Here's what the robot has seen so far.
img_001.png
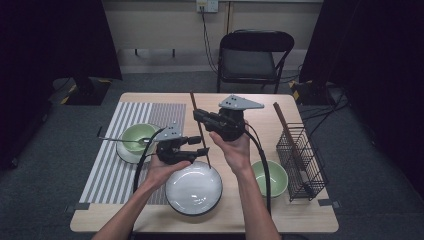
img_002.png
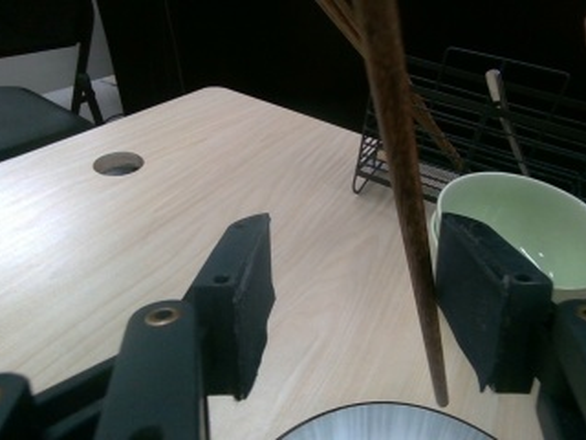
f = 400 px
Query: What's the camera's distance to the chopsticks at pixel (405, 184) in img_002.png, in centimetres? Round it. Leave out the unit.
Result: 7
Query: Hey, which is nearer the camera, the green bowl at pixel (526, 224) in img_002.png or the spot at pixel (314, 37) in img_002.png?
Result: green bowl at pixel (526, 224) in img_002.png
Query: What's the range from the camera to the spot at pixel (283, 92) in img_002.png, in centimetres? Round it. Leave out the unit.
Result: 131
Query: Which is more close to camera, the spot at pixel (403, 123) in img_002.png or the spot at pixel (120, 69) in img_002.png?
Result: spot at pixel (403, 123) in img_002.png
